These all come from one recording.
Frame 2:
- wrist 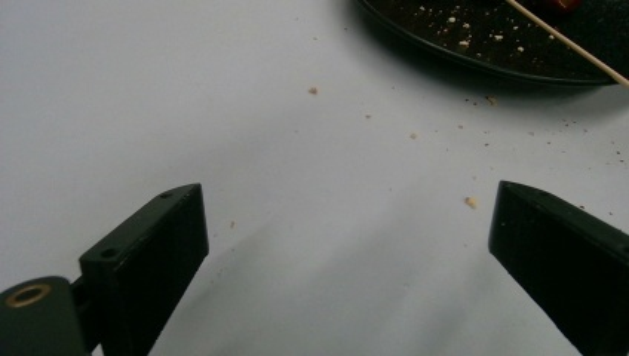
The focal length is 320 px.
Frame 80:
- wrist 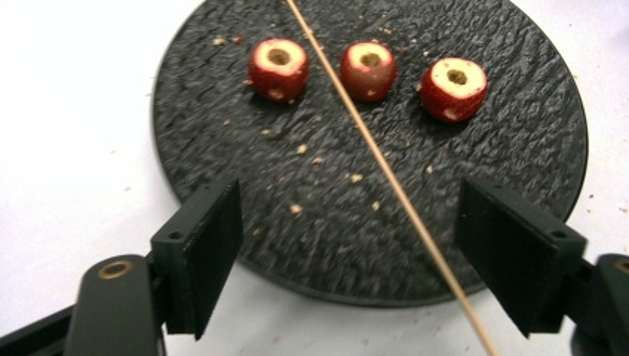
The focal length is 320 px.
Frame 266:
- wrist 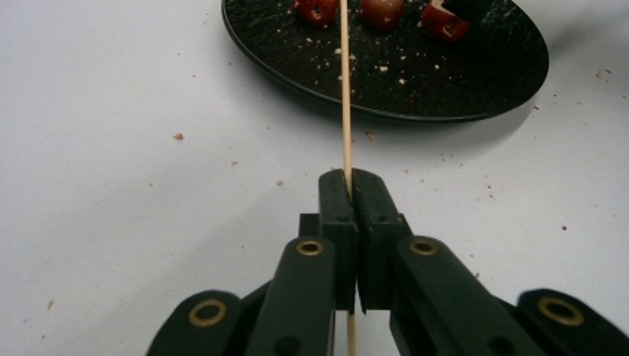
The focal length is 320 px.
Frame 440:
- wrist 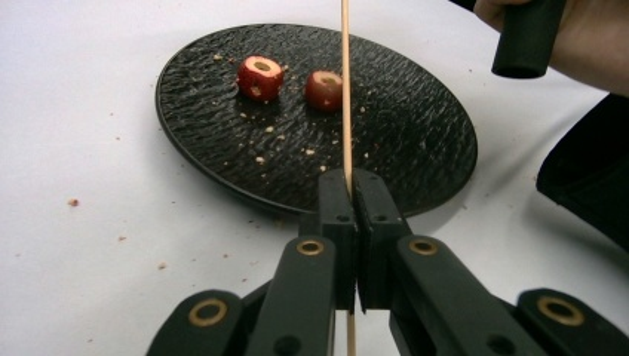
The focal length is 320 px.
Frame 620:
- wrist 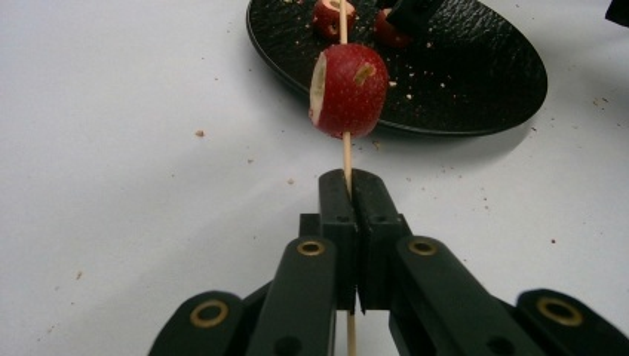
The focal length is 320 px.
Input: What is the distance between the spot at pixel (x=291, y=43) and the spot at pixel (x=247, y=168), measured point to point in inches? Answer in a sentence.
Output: The segment joining the spot at pixel (x=291, y=43) and the spot at pixel (x=247, y=168) has a length of 3.8 in.
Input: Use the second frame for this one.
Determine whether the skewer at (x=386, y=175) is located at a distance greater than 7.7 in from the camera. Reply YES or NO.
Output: NO
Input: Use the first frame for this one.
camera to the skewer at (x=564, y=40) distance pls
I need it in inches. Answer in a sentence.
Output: By my estimate, the skewer at (x=564, y=40) is 7.5 in from the camera.
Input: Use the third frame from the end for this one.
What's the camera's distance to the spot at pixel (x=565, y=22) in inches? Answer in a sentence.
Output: The camera sees the spot at pixel (x=565, y=22) at a depth of 10.8 in.
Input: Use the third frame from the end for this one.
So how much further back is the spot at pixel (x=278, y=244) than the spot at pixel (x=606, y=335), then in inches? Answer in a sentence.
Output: The additional distance from the camera to the spot at pixel (x=278, y=244), beyond the spot at pixel (x=606, y=335), is 3.2 in.
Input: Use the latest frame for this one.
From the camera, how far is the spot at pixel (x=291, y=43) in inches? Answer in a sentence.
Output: Along the camera's viewing axis, the spot at pixel (x=291, y=43) is 8.2 in out.
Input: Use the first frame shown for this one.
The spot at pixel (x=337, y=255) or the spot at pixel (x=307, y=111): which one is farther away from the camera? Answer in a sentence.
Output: When the spot at pixel (x=337, y=255) and the spot at pixel (x=307, y=111) are compared by camera distance, the farther is the spot at pixel (x=307, y=111).
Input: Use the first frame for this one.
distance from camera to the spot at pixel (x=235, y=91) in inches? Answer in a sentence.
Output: The range from the camera to the spot at pixel (x=235, y=91) is 6.5 in.
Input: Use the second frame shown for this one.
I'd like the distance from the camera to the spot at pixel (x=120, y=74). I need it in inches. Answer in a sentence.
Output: The image puts the spot at pixel (x=120, y=74) at a depth of 7.3 in.
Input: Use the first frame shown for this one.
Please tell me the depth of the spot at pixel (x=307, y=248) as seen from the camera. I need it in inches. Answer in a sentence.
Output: The range from the camera to the spot at pixel (x=307, y=248) is 4.7 in.
